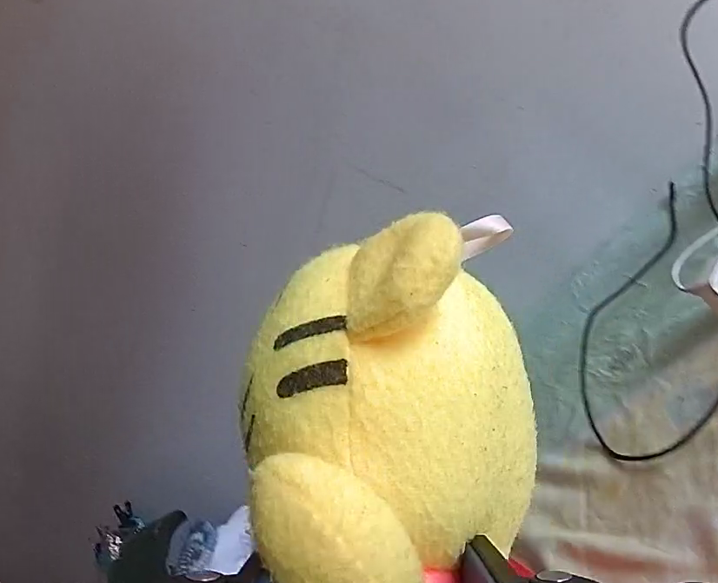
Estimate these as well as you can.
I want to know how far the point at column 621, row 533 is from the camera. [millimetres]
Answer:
It's about 349 mm away.
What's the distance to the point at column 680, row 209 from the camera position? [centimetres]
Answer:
Approximately 58 cm.
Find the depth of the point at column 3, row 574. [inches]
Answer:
It's about 60 in away.
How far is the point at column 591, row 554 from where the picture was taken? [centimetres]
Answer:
Maybe 36 cm.
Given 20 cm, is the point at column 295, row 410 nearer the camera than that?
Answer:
Yep
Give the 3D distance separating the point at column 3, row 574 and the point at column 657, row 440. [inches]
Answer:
Around 71 in, point to point.
